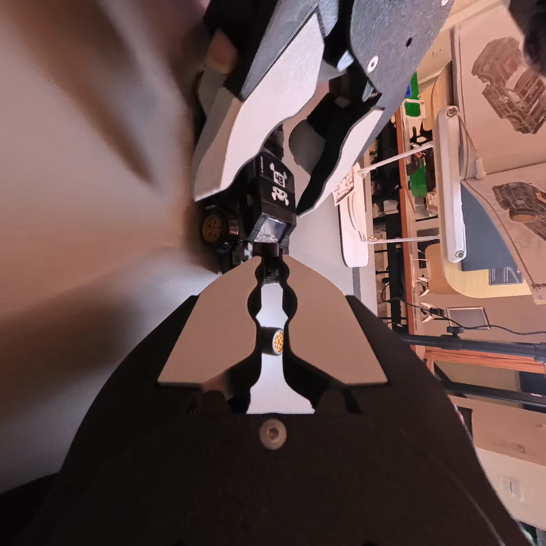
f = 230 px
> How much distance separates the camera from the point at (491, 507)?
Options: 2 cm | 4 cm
4 cm
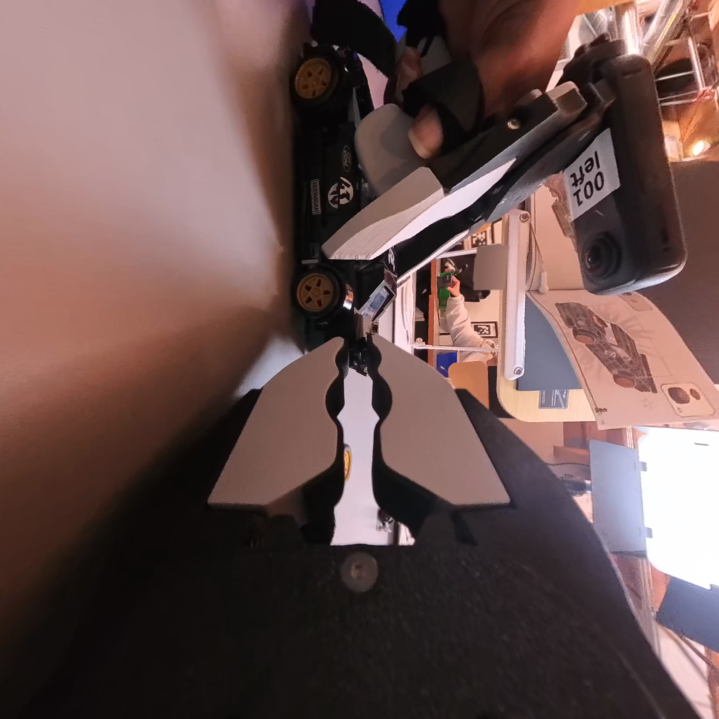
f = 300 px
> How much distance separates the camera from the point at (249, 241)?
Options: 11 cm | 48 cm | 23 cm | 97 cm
11 cm
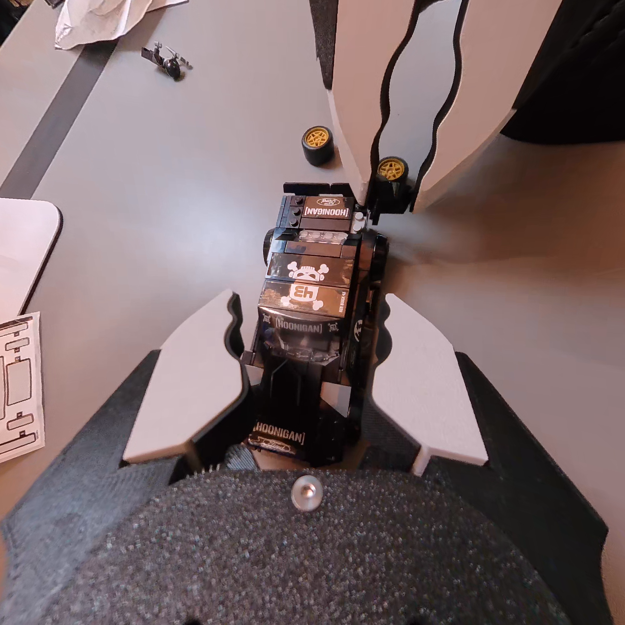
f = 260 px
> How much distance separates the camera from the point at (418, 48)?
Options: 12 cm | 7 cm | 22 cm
22 cm
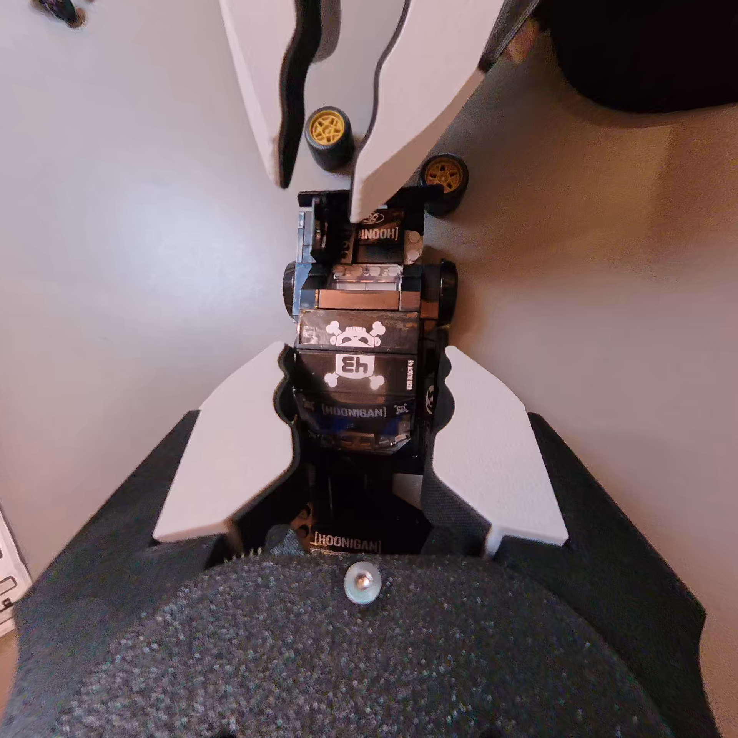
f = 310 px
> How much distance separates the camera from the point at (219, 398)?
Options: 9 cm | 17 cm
9 cm
